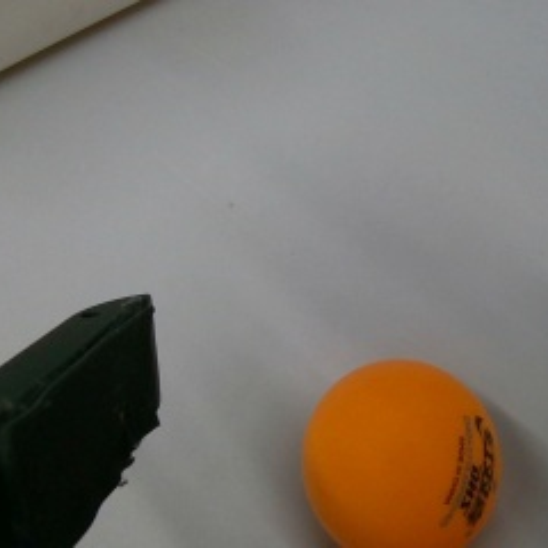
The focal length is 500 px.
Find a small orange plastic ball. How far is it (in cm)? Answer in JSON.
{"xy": [403, 453], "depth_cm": 9.0}
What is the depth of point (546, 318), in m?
0.138
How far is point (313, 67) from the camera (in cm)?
20.7
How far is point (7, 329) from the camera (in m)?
0.148
